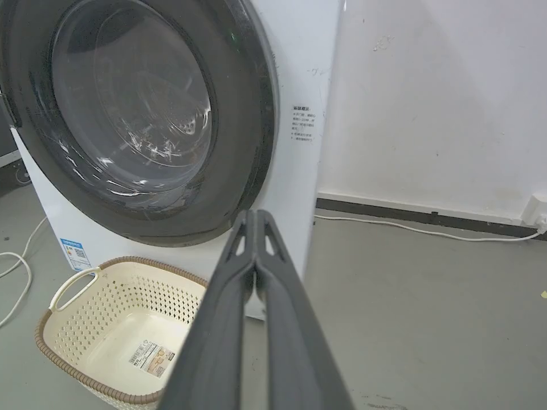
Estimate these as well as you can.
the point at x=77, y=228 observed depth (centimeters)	61.2
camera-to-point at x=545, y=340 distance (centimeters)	65.3
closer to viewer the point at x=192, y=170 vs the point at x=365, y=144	point at x=192, y=170
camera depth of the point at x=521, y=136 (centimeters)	82.6
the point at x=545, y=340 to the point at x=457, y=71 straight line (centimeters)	69.1
